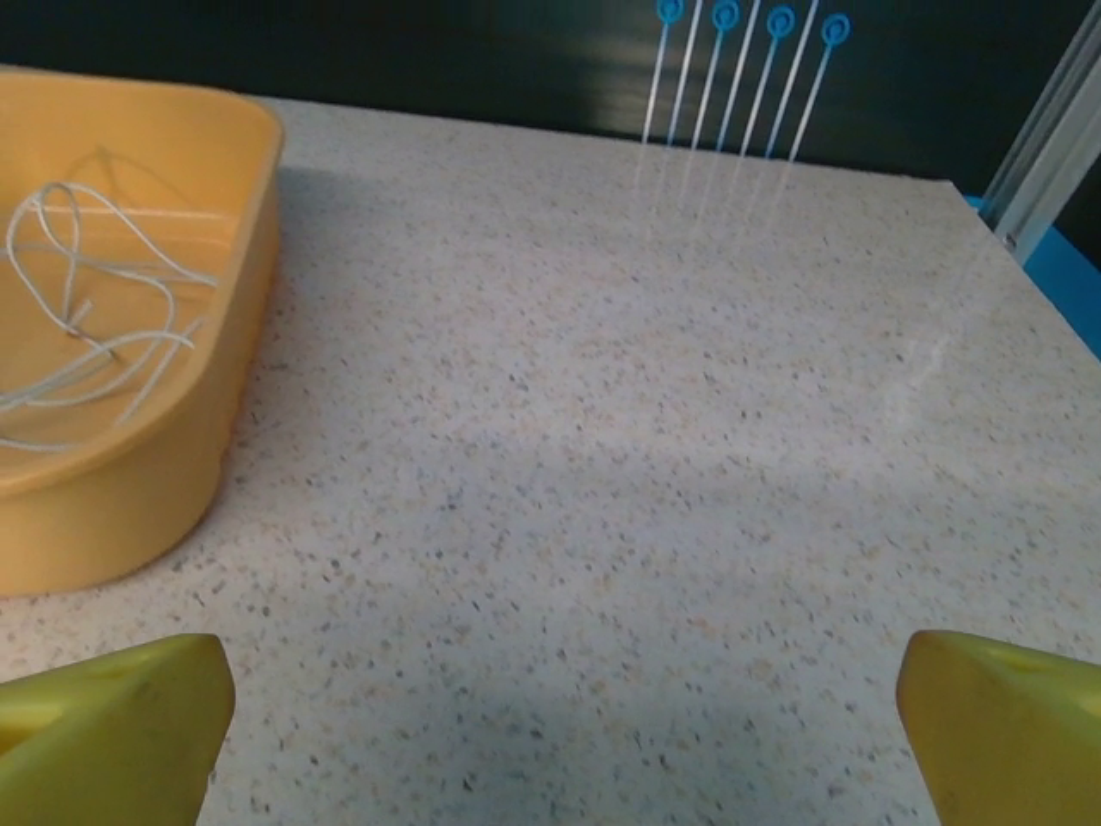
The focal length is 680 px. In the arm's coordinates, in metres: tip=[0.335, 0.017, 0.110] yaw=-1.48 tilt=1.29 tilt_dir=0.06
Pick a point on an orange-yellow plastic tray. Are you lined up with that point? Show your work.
Orange-yellow plastic tray: pixel (184, 155)
Where the gripper would land if lowered straight down: below the picture
Gap right in the picture ≈ -0.177 m
Gap up in the picture ≈ 0.278 m
Picture right, in the arm's axes = (cos(yaw), sin(yaw)) = (cos(-1.48), sin(-1.48)) = (0.091, -0.996)
Picture up, in the arm's axes = (-sin(yaw), cos(yaw)) = (0.996, 0.091)
Move = gap right · picture right + gap up · picture up = -0.177 · (0.091, -0.996) + 0.278 · (0.996, 0.091) = (0.261, 0.202) m
Goal = tip + move = (0.335, 0.017) + (0.261, 0.202) = (0.596, 0.219) m
Distance to move = √(0.261² + 0.202²) = 0.330 m
Lined up (within 0.02 m)? 0.330 ≥ 0.02, so no
